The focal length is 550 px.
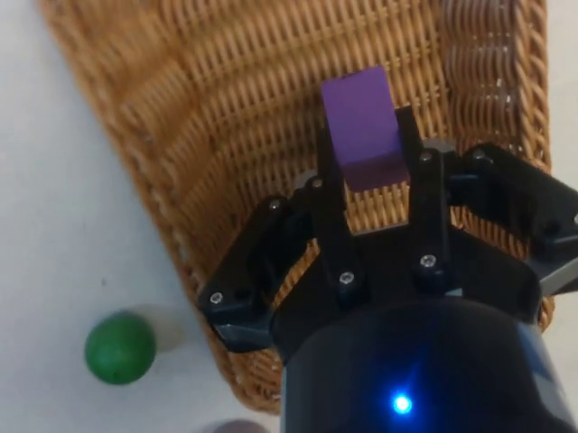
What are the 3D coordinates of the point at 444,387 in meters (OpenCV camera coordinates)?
(0.029, 0.030, 0.102)

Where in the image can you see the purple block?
(362, 128)

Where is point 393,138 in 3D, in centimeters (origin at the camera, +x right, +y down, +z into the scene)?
(3.8, -3.3, 20.6)

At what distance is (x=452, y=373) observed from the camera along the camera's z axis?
105mm

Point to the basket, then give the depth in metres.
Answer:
(226, 118), 0.290 metres

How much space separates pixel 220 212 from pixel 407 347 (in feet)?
0.67

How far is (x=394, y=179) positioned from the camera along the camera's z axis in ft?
0.73

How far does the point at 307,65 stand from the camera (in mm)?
281

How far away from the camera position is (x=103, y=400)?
41.1 centimetres

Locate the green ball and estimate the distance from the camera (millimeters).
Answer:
(121, 348), 339 millimeters

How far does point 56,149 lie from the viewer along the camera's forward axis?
30.2cm

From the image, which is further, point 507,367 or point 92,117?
point 92,117

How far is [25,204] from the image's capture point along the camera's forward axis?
0.32 m

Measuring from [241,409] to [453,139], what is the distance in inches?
10.32

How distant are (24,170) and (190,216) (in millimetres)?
106

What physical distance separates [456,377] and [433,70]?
22.5 cm

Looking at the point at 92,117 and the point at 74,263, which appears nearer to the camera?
the point at 92,117

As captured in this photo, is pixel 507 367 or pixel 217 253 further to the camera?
pixel 217 253

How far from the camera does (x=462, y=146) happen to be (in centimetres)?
30.7

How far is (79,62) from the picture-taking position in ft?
0.73
